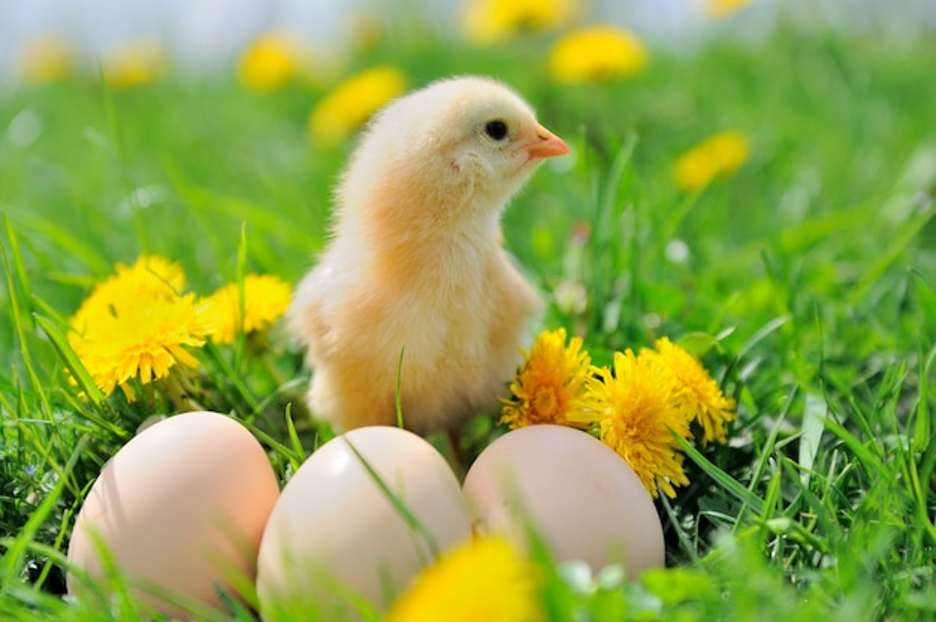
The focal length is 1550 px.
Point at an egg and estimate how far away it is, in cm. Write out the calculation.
Pixel: (565, 498)
Opposite edges: (476, 459), (663, 540)
Size in the image = sqrt((663 - 476)**2 + (540 - 459)**2) = 204 px
True size ~ 4.5 cm
Depth = focal length * true size / size in the image = 1550 * 4.5 / 204 = 34.2 cm
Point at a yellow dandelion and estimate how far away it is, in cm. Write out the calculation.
Pixel: (639, 419)
Opposite edges: (615, 353), (675, 495)
Size in the image = sqrt((675 - 615)**2 + (495 - 353)**2) = 154 px
True size ~ 3.7 cm
Depth = focal length * true size / size in the image = 1550 * 3.7 / 154 = 37.2 cm
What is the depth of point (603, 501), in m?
0.339
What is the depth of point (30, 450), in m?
0.386
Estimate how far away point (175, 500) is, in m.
0.340
